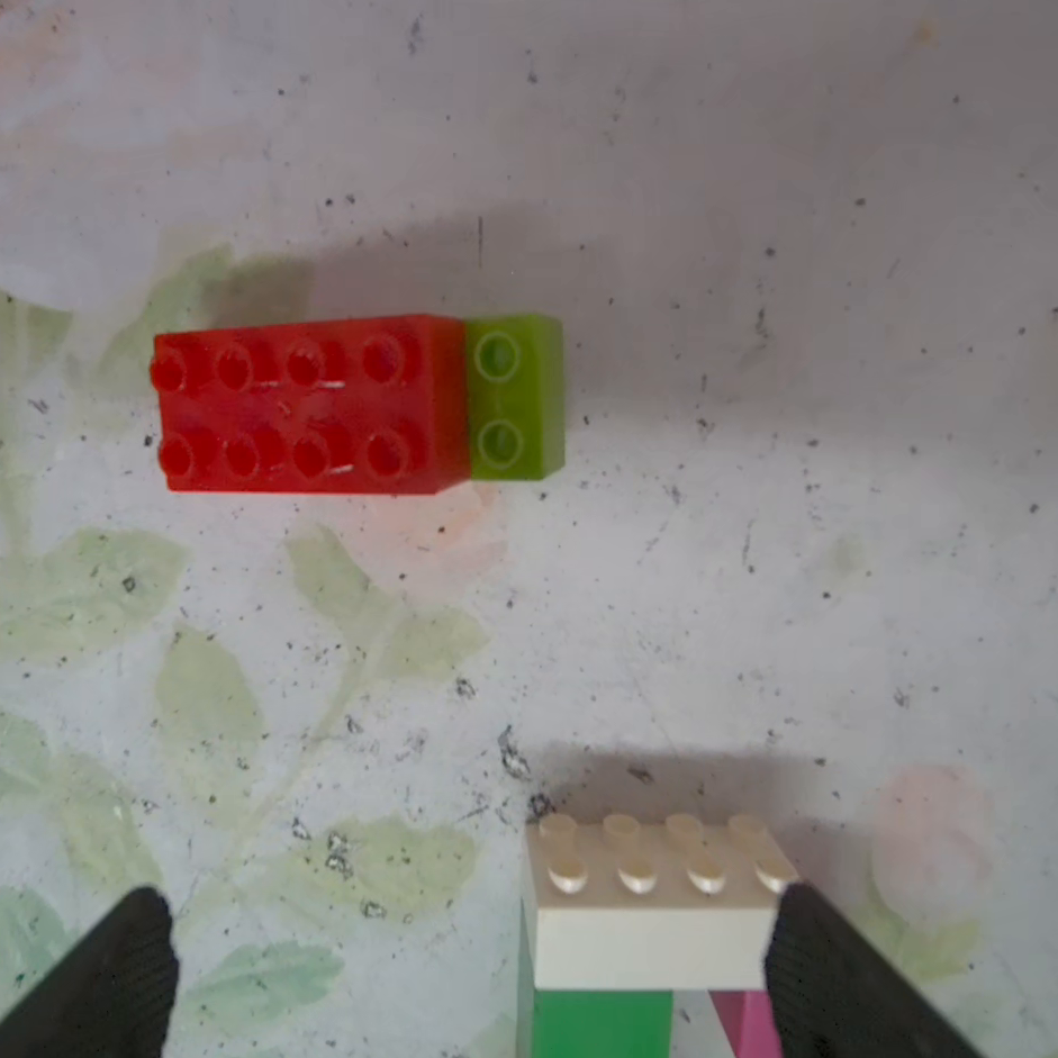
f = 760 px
> In the picture, is moving to the red lego brick near (305, 405) from the centre a move towards or away from the right edge?
away from
> If a caption for this image read 'the green brick near (515, 349) is on the right, the red lego brick near (305, 405) is on the left', would the caption contain an error?
no
